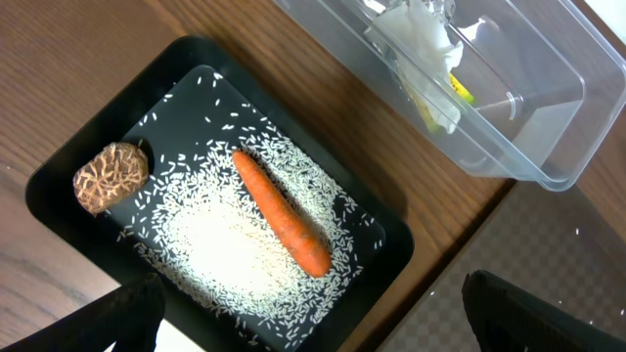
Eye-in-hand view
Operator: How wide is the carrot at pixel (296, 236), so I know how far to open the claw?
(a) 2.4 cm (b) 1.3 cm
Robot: a
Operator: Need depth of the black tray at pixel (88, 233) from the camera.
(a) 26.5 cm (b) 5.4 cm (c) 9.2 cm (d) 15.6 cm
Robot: a
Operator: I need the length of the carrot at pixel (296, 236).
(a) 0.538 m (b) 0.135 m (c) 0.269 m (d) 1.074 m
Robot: b
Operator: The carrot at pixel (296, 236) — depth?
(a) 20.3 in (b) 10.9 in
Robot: b
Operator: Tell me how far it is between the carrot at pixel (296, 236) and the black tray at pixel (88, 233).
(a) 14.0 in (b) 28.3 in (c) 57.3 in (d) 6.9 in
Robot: d
